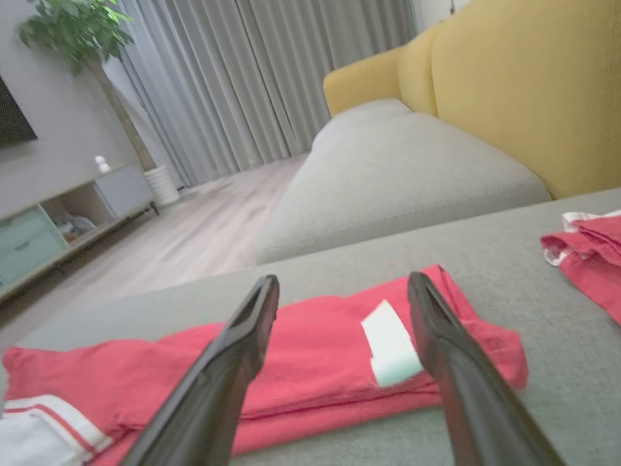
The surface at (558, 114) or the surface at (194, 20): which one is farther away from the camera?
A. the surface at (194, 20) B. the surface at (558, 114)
A.
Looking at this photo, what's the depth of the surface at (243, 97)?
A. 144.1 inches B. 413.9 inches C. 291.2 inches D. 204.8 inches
A.
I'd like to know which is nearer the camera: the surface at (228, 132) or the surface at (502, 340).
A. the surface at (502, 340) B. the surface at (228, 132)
A.
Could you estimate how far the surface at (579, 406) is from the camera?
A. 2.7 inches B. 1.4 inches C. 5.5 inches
C.
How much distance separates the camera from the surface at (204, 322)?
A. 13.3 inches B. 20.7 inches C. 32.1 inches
A.
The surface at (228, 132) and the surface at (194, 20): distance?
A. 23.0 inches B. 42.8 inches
B.
